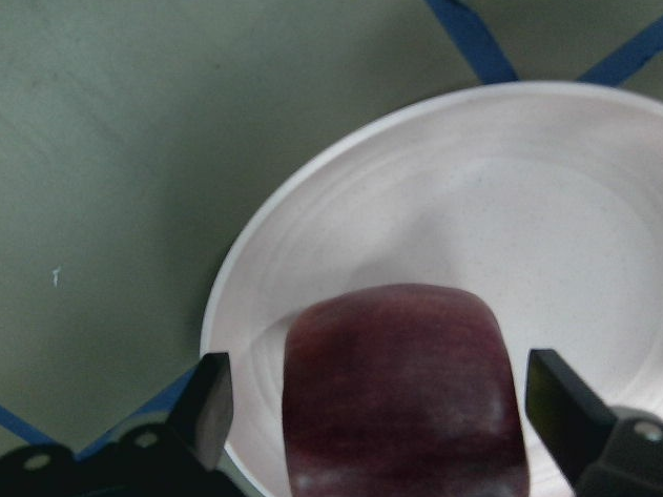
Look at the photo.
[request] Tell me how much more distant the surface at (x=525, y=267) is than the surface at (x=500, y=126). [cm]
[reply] 3.1 centimetres
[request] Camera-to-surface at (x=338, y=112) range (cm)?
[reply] 15.4 centimetres
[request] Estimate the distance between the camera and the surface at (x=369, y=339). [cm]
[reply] 12.7 centimetres
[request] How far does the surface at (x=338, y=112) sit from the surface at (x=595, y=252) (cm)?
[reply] 10.2 centimetres
